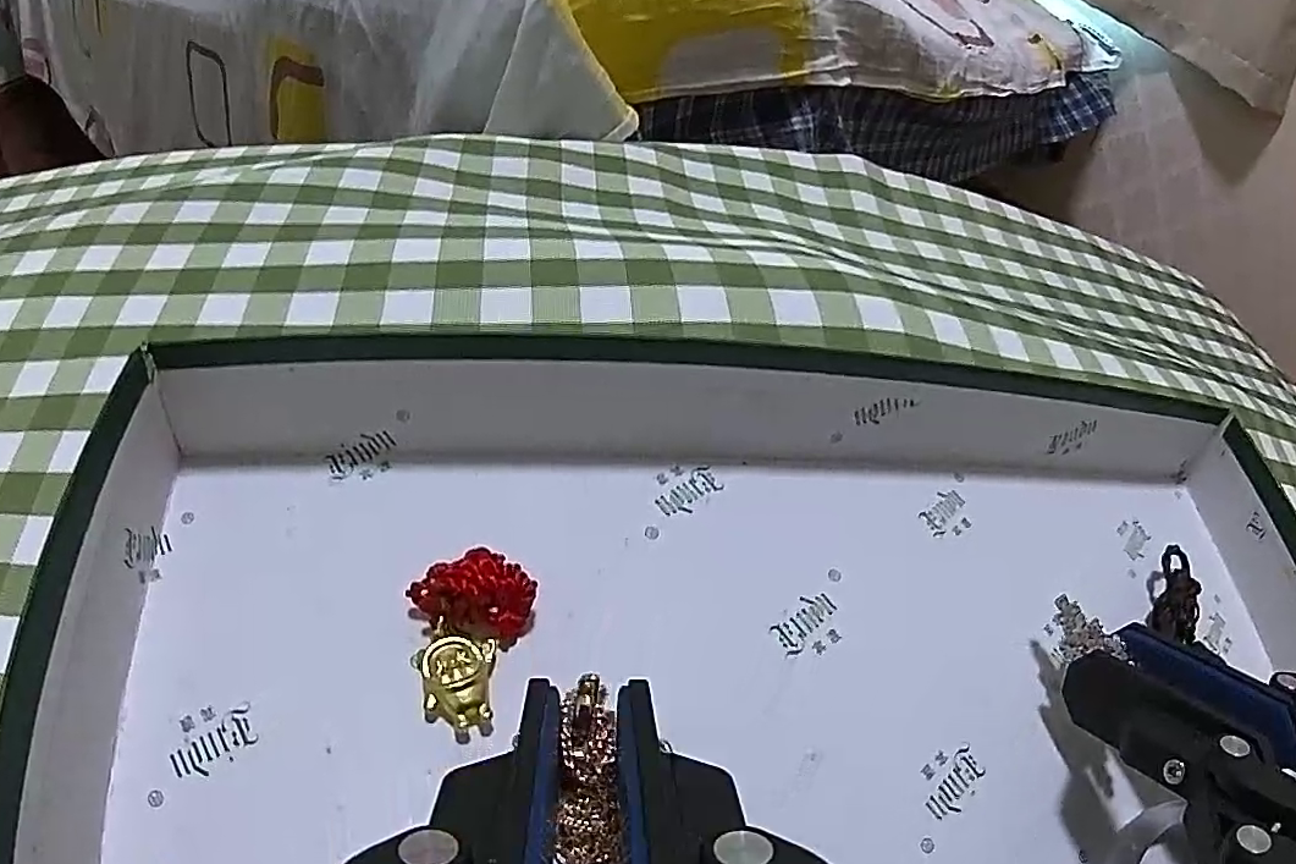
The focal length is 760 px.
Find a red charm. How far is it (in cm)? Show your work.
Location: (478, 593)
Edges: (424, 575), (531, 608)
Size in the image = √((531 - 424)² + (608 - 575)²) = 112 px
Real size ≈ 2.2 cm
Distance from the camera = focal length · real size / size in the image = 760 · 2.2 / 112 = 14.9 cm
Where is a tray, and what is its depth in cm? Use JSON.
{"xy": [831, 554], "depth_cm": 17.4}
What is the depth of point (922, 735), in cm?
14.8
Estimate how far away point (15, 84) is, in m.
1.358
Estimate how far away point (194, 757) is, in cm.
12.4
